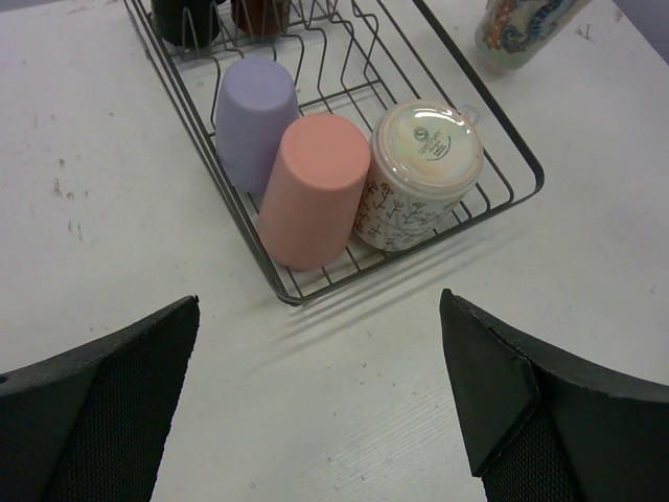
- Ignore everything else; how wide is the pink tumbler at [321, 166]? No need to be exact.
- 7 centimetres
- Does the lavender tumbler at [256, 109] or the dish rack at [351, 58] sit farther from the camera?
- the dish rack
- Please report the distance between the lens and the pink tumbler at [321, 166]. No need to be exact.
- 26 centimetres
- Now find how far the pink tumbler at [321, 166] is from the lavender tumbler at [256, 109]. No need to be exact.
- 8 centimetres
